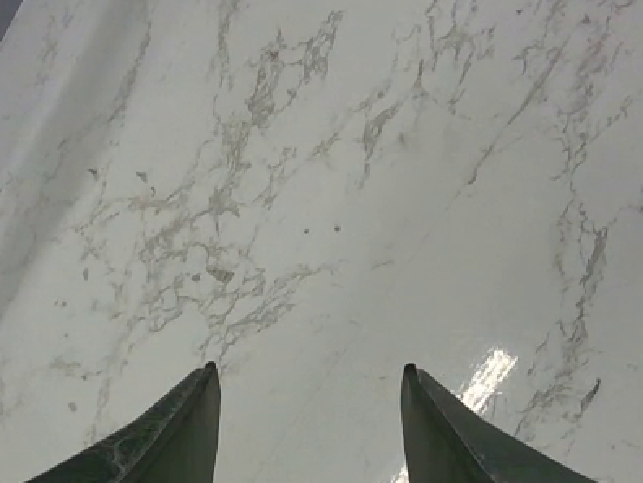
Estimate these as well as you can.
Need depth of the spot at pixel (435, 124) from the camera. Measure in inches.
14.0 in
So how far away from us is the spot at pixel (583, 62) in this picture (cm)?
31.8 cm
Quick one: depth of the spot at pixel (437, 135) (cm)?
35.4 cm
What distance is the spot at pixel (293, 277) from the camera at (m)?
0.384 m
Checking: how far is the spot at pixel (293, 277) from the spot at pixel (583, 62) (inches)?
7.6 in
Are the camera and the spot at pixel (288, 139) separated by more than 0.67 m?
no
